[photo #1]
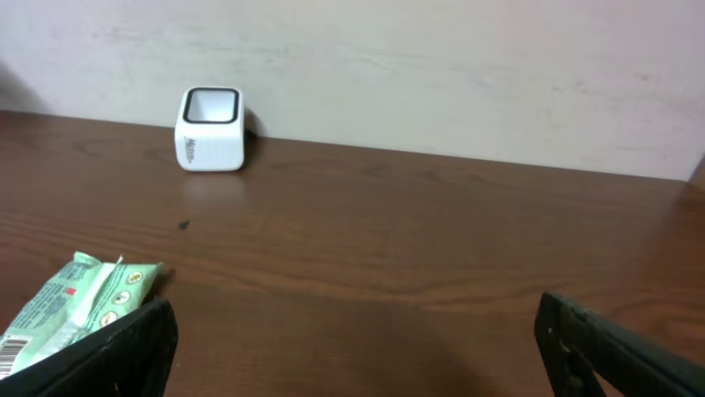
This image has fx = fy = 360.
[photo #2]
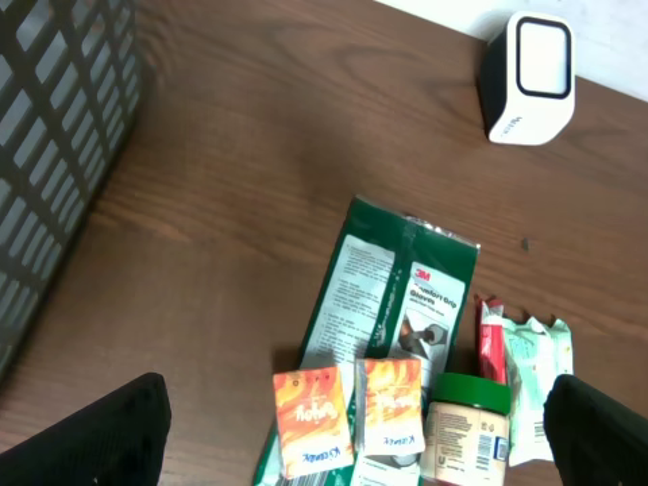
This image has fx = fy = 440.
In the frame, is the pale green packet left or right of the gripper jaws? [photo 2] right
